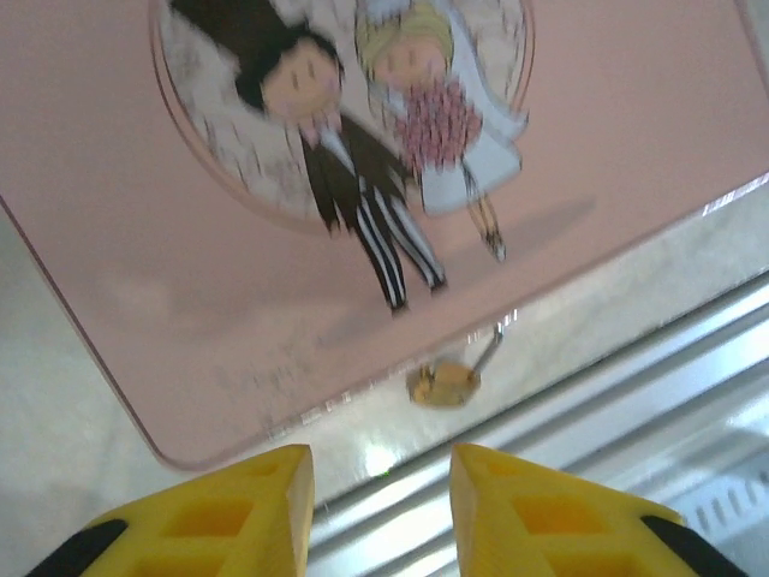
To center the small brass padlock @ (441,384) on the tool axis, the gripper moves 0.03 m to the right and 0.07 m down.
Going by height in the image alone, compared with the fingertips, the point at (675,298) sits higher.
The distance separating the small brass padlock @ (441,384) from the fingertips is 0.15 m.
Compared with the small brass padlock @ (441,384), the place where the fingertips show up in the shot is lower.
